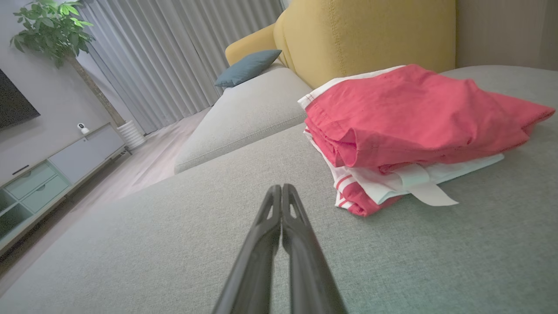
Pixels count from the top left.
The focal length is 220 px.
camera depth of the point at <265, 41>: 2494 millimeters
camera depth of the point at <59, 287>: 296 millimeters
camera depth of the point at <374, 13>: 452 millimeters
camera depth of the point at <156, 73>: 3414 millimeters
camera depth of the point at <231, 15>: 3108 millimeters
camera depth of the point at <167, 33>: 3152 millimeters
